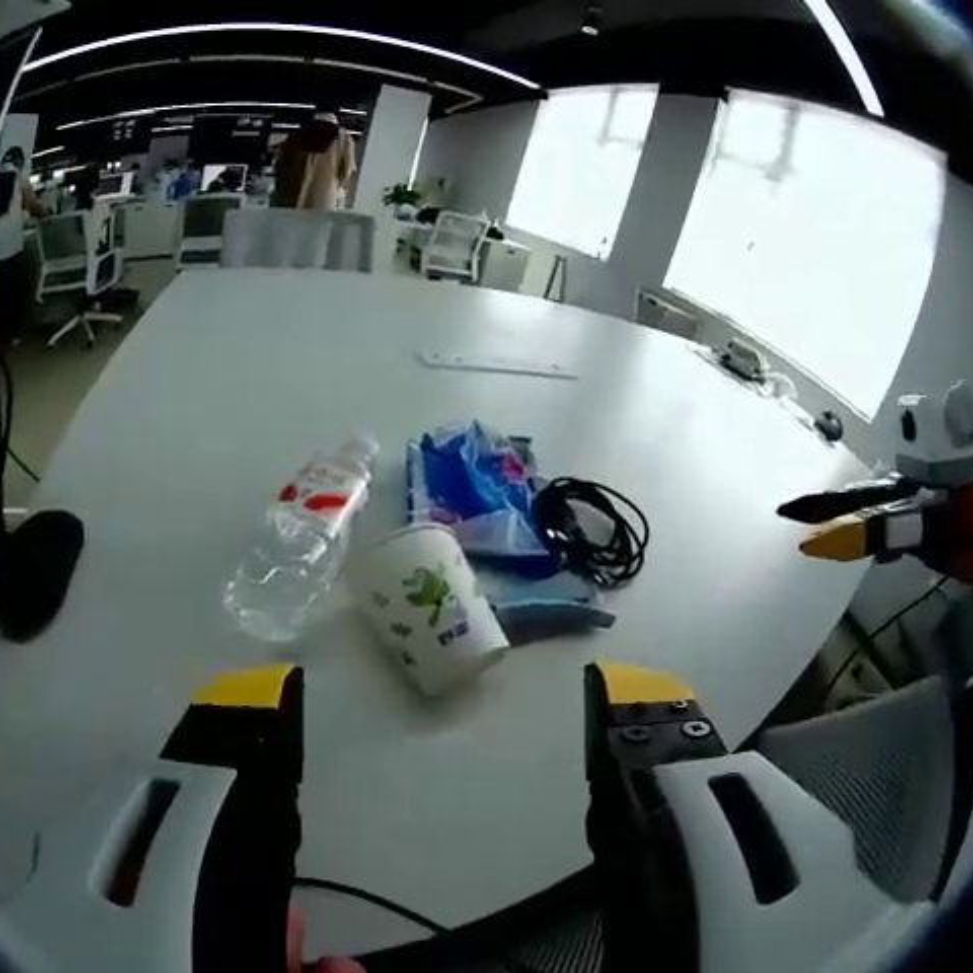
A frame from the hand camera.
What's the toppled paper cup's width in cm? Roughly is fine. Just the number.
6
At what distance from the camera does the toppled paper cup appear in cm? Roughly is fine. Just the number.
21
The toppled paper cup at (x=428, y=605) is how far from the table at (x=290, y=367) in cm? Roughly is fine. Just the number.
40
